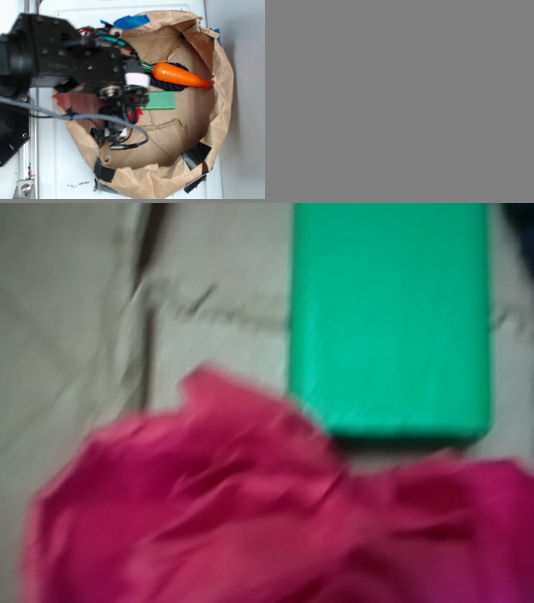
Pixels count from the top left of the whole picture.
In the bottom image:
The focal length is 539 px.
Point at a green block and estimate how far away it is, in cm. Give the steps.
Pixel: (391, 262)
Opposite edges: (292, 260), (489, 260)
Span in the image = 489 - 292 = 197 px
Physical span: about 2.9 cm
Distance from the camera = focal length * physical span / span in the image = 539 * 2.9 / 197 = 7.9 cm
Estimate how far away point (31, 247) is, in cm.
9.7
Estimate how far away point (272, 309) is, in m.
0.094
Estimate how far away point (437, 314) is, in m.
0.078
